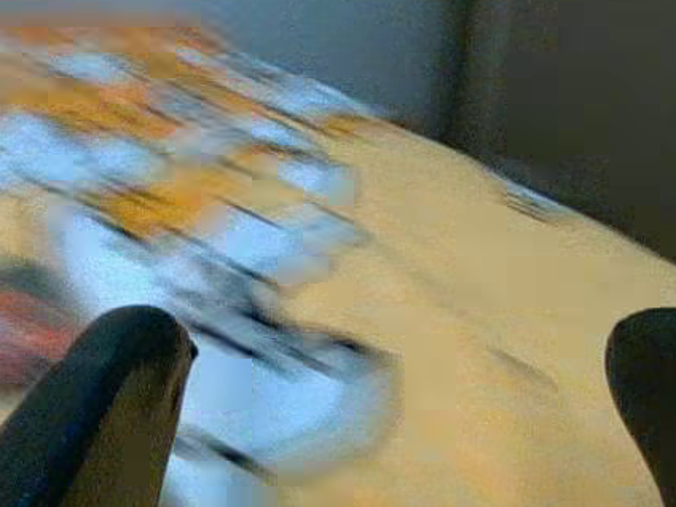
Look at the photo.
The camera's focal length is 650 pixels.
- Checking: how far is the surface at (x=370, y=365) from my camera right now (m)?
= 0.304
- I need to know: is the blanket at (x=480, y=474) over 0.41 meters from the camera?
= No
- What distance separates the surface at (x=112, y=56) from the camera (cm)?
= 102.6
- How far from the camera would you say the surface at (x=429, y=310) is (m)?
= 0.342
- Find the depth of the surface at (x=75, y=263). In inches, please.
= 15.4
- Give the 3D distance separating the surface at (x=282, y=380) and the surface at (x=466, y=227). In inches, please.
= 9.5
